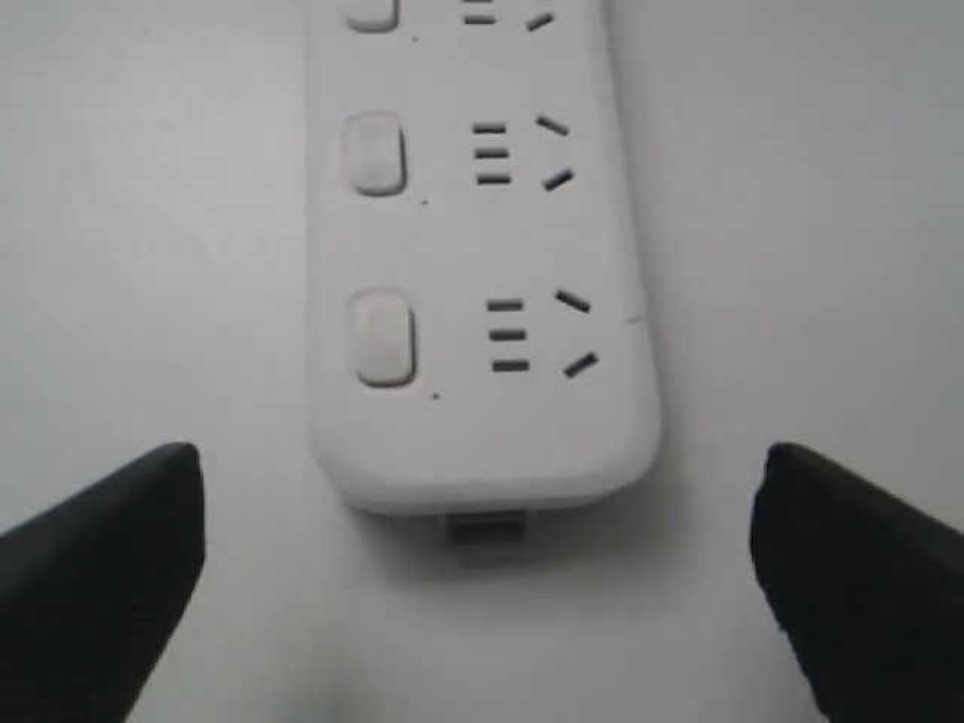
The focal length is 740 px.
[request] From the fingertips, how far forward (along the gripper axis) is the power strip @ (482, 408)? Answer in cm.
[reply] roughly 2.8 cm
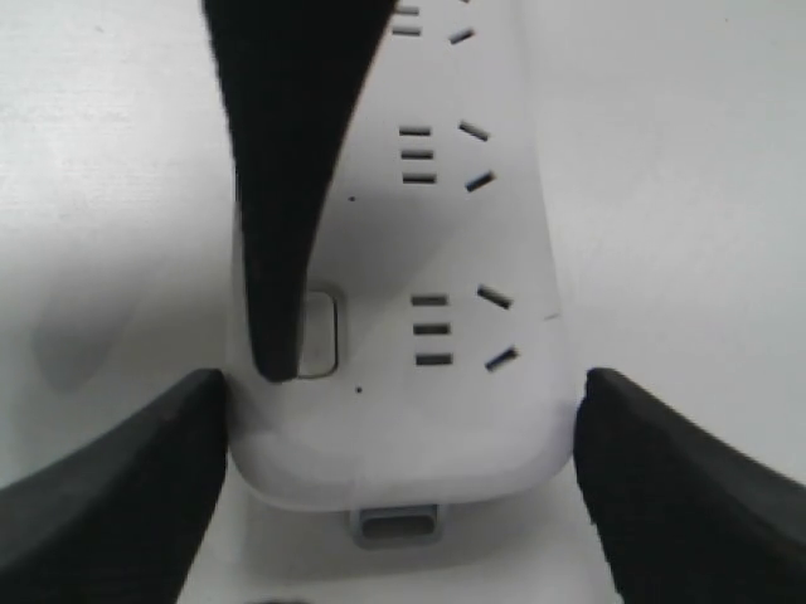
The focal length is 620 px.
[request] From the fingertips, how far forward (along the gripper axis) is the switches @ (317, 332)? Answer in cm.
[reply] roughly 1.1 cm
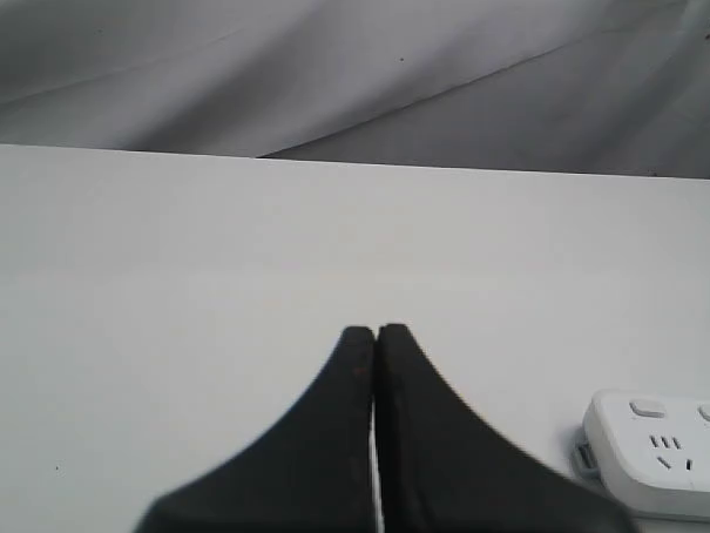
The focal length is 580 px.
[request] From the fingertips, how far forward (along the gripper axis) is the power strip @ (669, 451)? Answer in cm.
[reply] roughly 14.7 cm
